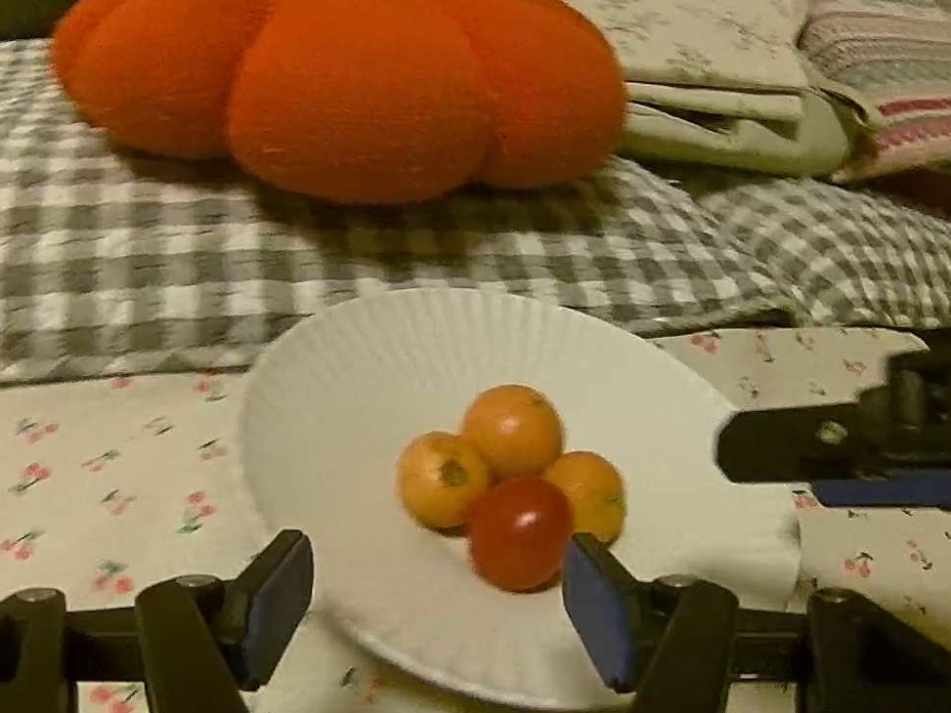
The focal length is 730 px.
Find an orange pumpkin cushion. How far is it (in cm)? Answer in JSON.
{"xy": [352, 92], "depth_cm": 30.6}
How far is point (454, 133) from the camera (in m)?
0.330
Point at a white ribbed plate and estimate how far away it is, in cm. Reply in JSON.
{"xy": [368, 374], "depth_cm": 29.5}
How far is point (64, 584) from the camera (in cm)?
22.1
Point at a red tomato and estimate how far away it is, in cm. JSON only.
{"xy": [521, 524], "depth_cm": 23.2}
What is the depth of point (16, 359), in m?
0.285
